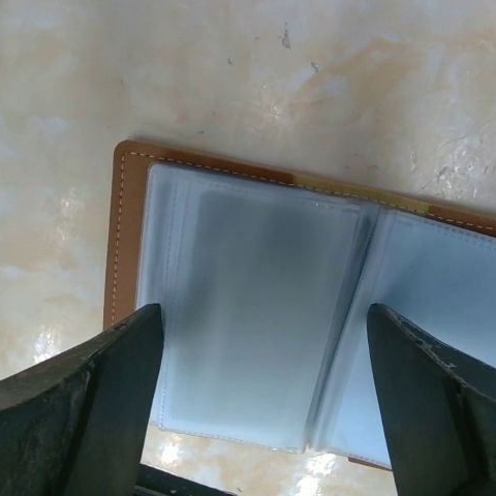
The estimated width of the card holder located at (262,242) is 2.6 inches.
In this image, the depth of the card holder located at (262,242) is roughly 5.4 inches.
